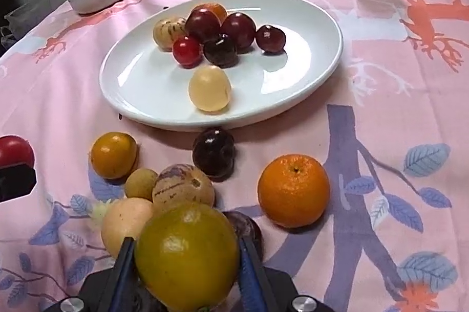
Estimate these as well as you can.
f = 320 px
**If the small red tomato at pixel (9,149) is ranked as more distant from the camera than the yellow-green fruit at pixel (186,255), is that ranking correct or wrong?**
correct

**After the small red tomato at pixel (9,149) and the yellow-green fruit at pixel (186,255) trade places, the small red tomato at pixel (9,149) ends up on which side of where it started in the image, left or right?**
right

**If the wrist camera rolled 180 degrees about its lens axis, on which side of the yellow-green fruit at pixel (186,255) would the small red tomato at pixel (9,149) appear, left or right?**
right

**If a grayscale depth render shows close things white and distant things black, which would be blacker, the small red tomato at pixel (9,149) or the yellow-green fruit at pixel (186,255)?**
the small red tomato

